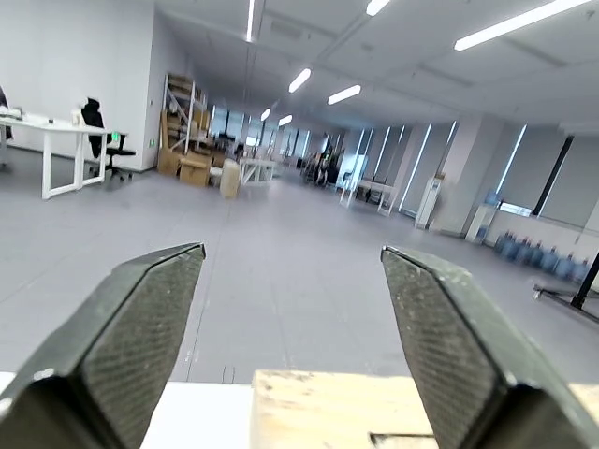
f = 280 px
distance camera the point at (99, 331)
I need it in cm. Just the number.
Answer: 5
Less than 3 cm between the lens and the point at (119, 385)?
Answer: no
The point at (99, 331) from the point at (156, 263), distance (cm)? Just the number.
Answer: 2
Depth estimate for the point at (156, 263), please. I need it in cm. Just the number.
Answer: 7
